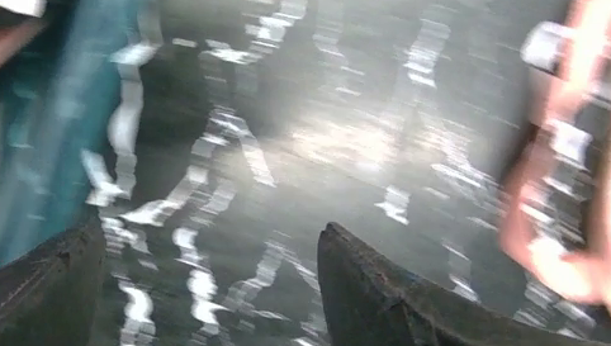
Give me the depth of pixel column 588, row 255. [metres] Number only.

0.281

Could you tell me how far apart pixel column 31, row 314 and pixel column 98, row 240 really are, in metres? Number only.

0.053

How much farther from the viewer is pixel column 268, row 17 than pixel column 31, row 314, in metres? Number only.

0.149

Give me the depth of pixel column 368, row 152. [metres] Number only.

0.262

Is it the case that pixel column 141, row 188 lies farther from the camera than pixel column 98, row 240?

yes

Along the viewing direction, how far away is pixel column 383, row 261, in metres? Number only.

0.114

